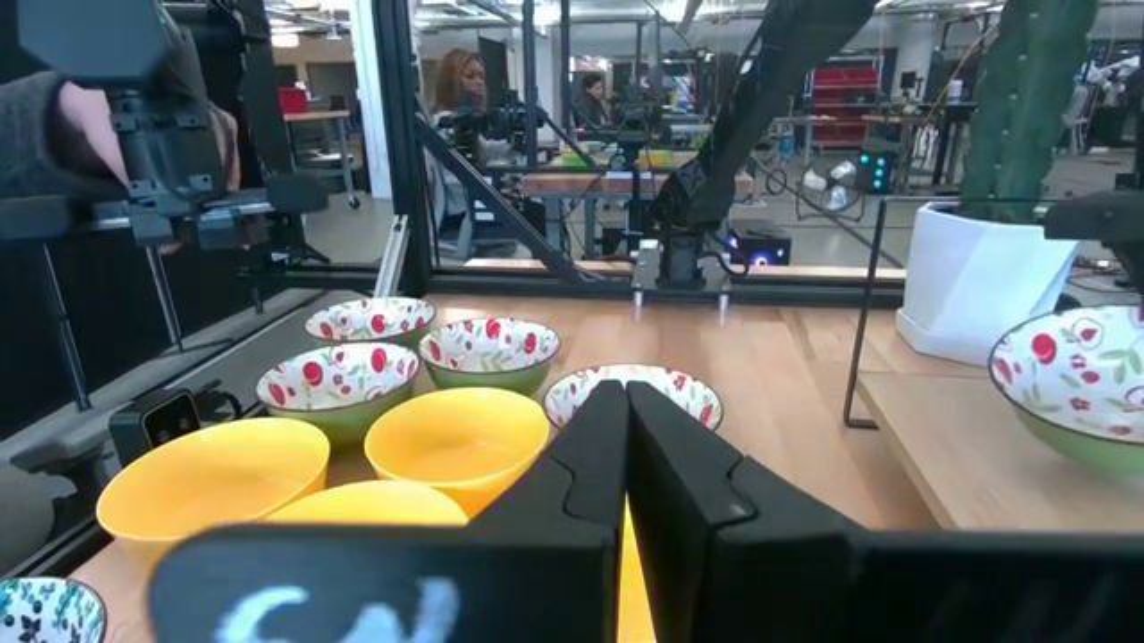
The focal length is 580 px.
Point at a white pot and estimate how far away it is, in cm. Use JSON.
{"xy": [987, 274], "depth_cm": 51.5}
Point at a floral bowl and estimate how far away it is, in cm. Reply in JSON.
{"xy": [494, 350], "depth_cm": 52.4}
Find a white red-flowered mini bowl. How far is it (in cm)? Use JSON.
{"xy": [1066, 359], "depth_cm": 37.0}
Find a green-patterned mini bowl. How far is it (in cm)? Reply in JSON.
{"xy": [370, 320], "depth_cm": 57.3}
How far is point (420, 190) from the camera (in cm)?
75.1
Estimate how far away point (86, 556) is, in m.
0.335
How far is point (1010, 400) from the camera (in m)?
0.345
